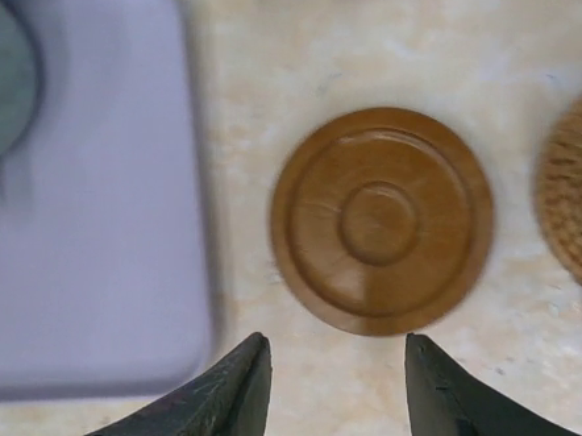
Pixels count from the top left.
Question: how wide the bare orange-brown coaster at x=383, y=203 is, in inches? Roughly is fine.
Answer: 4 inches.

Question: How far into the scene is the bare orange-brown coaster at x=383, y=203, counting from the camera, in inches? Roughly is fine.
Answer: 10 inches.

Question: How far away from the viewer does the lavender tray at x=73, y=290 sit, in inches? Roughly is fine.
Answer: 11 inches.

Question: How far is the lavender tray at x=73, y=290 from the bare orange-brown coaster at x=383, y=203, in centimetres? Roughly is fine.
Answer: 18 centimetres.

